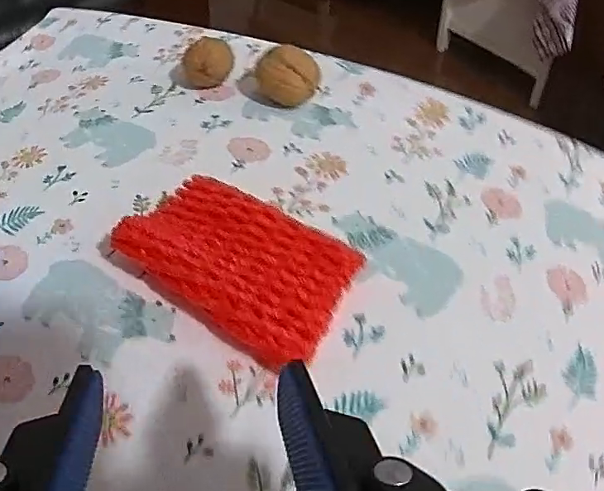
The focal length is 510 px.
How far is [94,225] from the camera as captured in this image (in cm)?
22.6

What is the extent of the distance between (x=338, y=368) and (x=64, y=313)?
0.371 feet

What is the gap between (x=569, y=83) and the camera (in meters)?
1.133

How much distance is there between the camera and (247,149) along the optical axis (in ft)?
0.895

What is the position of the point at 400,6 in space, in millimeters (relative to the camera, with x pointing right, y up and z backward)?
(407, 888, -1763)

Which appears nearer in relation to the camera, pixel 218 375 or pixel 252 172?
pixel 218 375

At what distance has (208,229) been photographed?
0.681 ft

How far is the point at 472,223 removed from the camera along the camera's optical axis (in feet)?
0.818

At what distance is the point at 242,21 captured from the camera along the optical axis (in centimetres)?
158.0

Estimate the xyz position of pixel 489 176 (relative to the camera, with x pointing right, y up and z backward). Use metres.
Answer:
(0.108, 0.038, -0.275)

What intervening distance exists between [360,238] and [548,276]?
3.82 inches

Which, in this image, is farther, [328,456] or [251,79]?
[251,79]

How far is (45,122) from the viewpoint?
0.922 feet

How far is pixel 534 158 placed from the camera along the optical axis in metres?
0.283

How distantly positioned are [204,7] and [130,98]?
87.9 centimetres

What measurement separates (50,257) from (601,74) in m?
1.265

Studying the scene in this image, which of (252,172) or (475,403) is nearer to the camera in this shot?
(475,403)

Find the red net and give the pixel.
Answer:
(237, 267)
